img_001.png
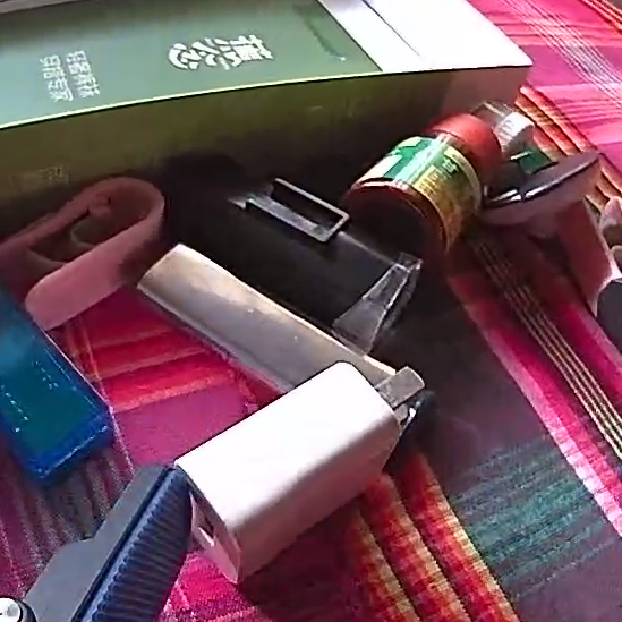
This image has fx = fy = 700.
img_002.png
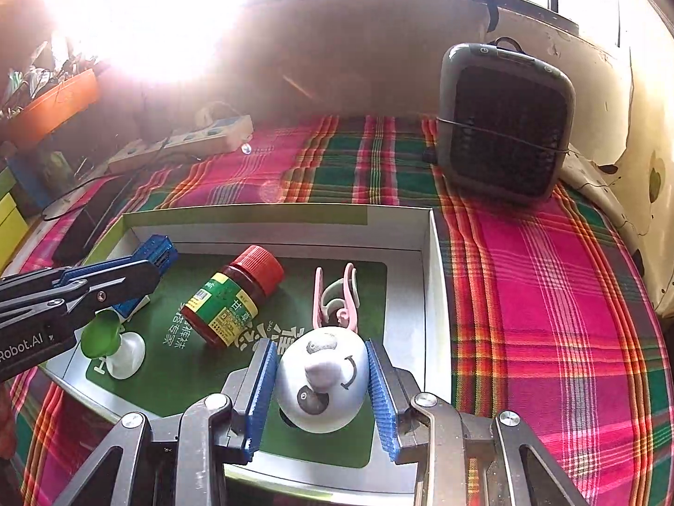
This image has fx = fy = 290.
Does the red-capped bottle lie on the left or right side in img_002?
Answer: Left.
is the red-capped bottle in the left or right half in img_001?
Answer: Right.
